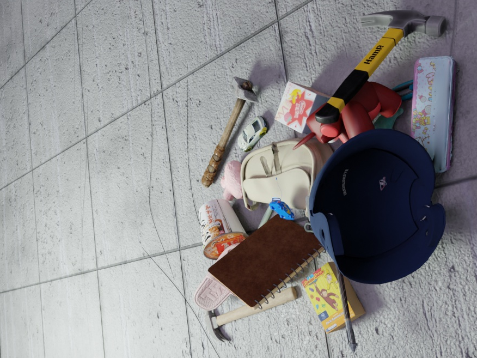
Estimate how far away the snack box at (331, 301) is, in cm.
108.6
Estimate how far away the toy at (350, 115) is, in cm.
100.0
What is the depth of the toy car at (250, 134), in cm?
127.3
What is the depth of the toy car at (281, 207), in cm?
111.7
